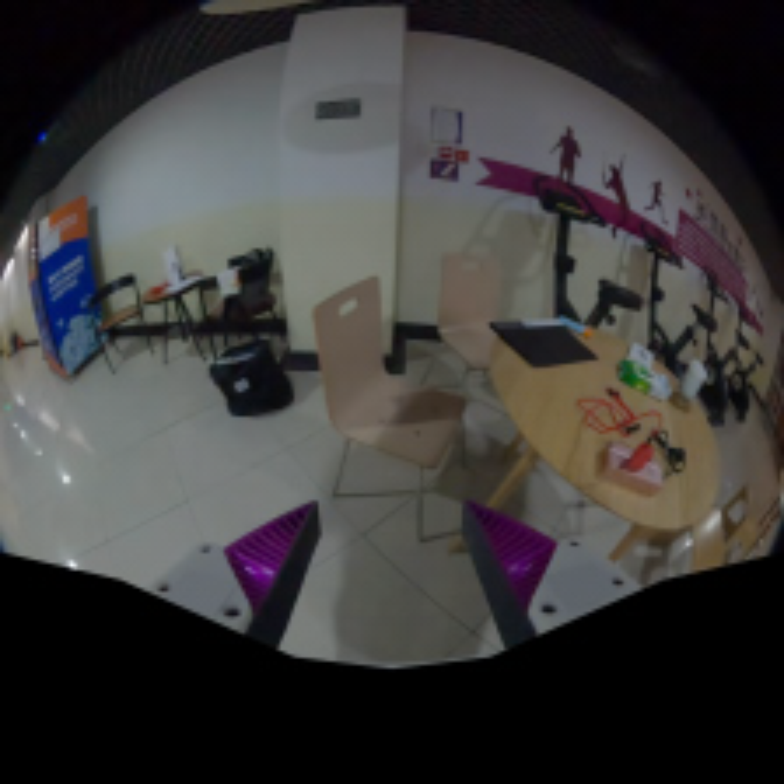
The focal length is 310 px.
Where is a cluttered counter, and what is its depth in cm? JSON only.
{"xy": [561, 393], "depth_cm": 68.0}
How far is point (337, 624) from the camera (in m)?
0.866
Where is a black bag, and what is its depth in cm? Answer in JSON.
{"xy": [250, 379], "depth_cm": 151.8}
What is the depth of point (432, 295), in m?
2.288
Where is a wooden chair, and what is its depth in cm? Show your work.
Position in the image: (376, 362)
Edge pixels: (332, 417), (464, 402)
Apparent size = sqrt((464 - 332)^2 + (417 - 402)^2) = 133 px
True size ≈ 52.2 cm
Depth = focal length * true size / apparent size = 310 * 52.2 / 133 = 121.7 cm
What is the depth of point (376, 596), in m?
0.971
